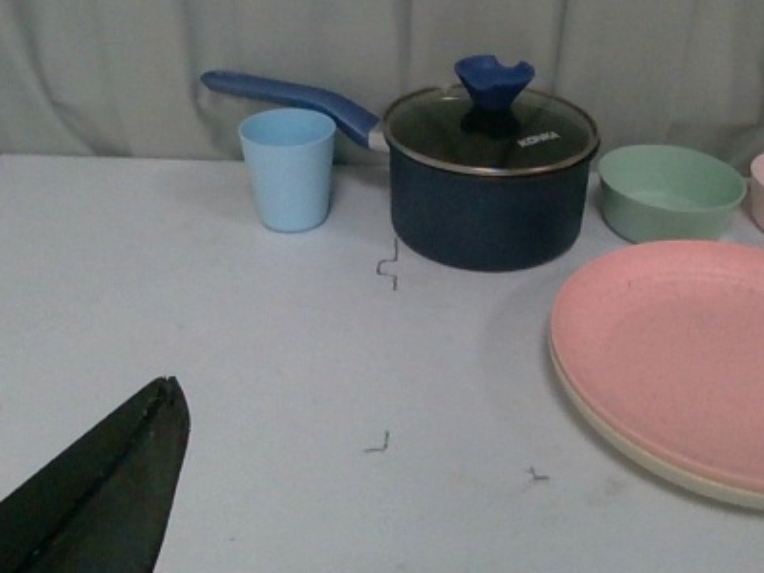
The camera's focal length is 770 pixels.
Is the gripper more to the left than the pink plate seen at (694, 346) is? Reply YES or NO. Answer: YES
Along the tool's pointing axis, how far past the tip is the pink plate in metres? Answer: 0.31
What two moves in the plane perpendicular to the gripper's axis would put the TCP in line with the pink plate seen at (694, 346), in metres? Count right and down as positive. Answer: (0.18, 0.25)
